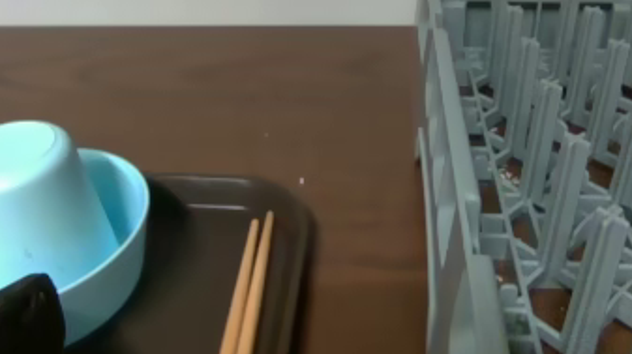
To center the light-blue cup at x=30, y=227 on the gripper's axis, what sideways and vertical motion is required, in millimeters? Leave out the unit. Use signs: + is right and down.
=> (-138, 90)
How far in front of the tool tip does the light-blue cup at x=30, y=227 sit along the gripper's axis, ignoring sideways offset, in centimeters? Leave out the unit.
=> 14.6
